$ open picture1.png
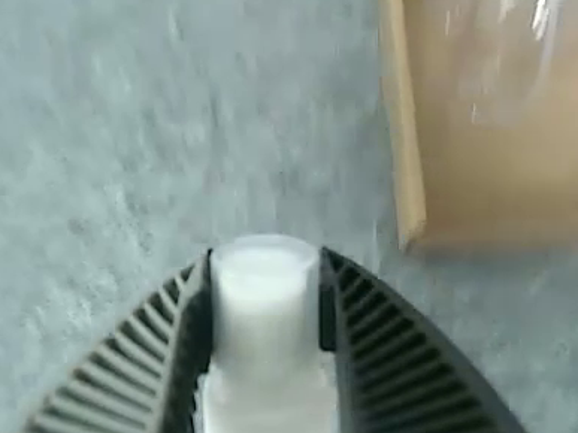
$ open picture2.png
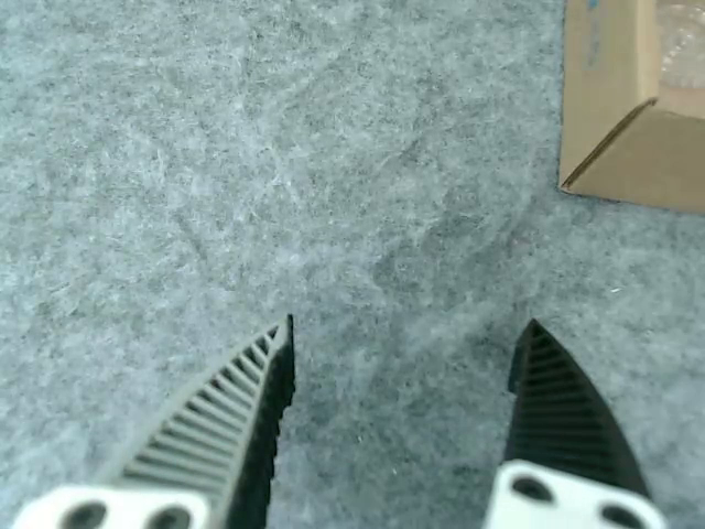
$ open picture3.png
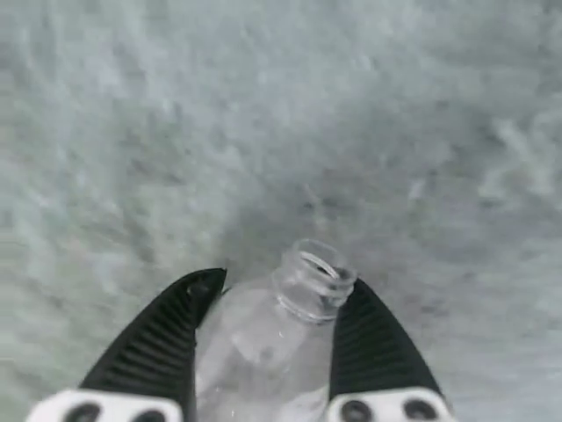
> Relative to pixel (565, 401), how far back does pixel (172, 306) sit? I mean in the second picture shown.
That's about 0.059 meters.
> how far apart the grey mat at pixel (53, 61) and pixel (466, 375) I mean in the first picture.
0.287 meters or so.
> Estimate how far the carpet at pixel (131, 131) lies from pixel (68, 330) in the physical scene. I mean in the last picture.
Estimated: 0.075 meters.
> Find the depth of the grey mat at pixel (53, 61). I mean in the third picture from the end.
0.328 meters from the camera.
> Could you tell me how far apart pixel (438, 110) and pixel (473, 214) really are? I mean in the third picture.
Around 0.035 meters, point to point.
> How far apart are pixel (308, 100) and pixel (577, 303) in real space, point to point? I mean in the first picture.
Approximately 0.145 meters.
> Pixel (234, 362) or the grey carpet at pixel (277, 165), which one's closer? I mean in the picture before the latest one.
The nearer one is pixel (234, 362).
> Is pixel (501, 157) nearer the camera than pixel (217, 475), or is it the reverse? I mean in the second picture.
Pixel (217, 475) is closest.
